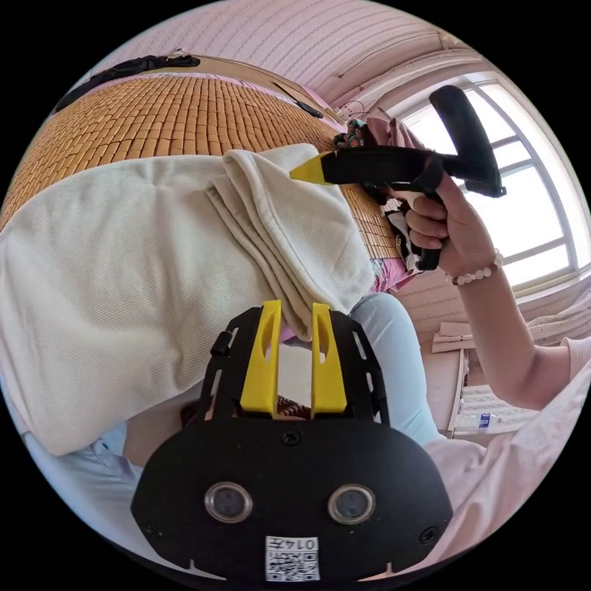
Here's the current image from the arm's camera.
### depth from camera for the spot at pixel (266, 165)
Measure in centimetres. Roughly is fine.
It's about 19 cm away.

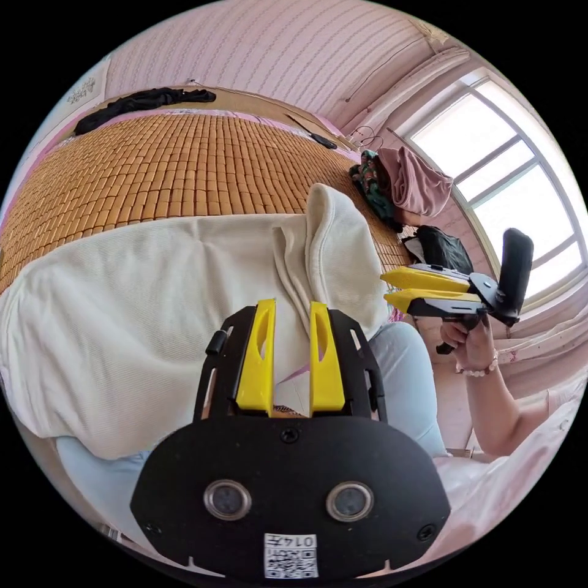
### depth from camera for the spot at pixel (370, 316)
Measure in centimetres. Roughly is fine.
It's about 31 cm away.

